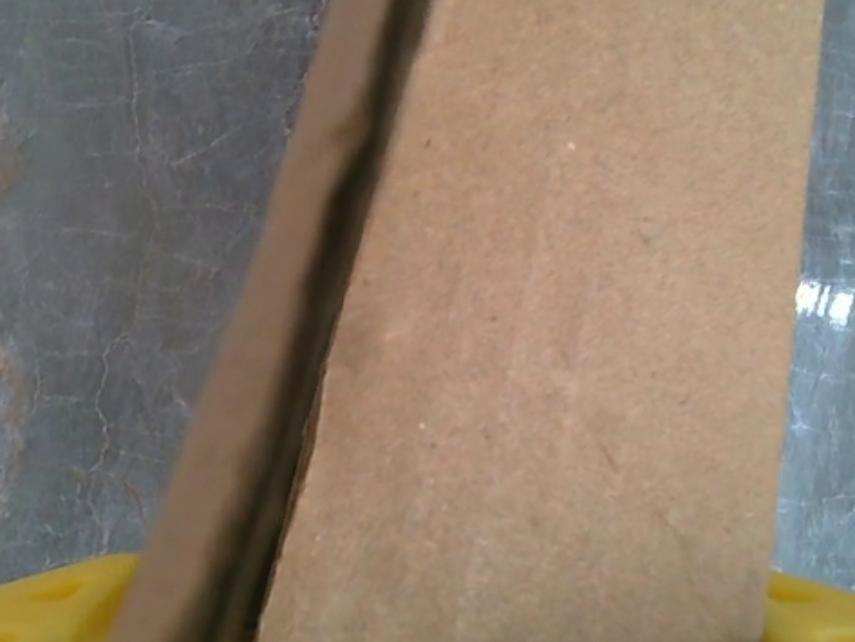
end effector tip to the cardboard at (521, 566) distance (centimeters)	3.0
